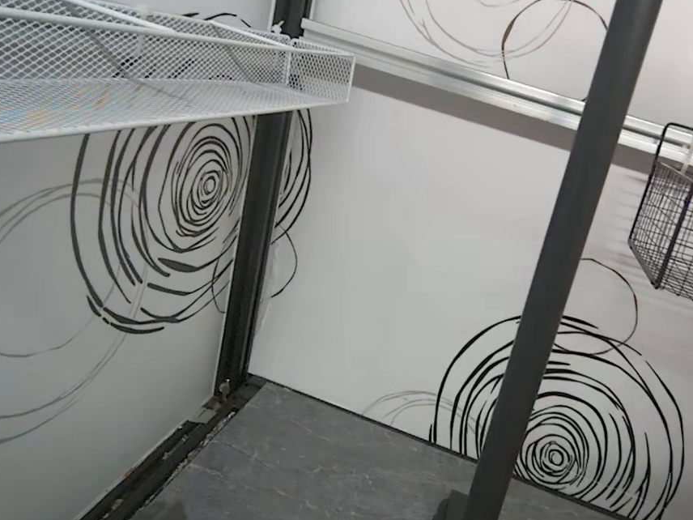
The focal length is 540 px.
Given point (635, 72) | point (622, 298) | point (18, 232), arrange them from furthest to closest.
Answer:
point (622, 298)
point (18, 232)
point (635, 72)

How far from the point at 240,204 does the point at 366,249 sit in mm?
161

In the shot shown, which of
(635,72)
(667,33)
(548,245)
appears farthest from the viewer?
(667,33)

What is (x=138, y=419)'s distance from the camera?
63.7 cm

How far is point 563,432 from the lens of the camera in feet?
2.205

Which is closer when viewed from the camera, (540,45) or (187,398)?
(540,45)

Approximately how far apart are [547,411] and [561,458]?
60 mm

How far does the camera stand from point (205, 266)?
2.172ft

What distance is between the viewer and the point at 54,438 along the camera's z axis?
1.728 ft

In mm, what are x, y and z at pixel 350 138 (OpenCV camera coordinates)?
(9, -142, 675)

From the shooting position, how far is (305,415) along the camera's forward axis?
70.1 centimetres

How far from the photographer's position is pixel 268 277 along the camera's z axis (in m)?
0.769

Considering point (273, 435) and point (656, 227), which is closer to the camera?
point (656, 227)

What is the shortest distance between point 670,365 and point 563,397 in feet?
0.443

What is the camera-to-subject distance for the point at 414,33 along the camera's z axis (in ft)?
1.998

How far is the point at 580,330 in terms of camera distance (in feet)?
2.090

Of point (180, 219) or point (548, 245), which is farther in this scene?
point (180, 219)

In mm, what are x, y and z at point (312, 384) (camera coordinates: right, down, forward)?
(-39, 156, 777)

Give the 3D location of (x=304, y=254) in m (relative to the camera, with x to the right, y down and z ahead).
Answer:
(-0.048, -0.009, 0.742)

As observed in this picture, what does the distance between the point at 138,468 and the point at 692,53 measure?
0.723 metres

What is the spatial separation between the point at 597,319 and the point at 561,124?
0.234 m

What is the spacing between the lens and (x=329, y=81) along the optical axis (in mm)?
577

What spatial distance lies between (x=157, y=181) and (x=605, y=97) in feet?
1.354
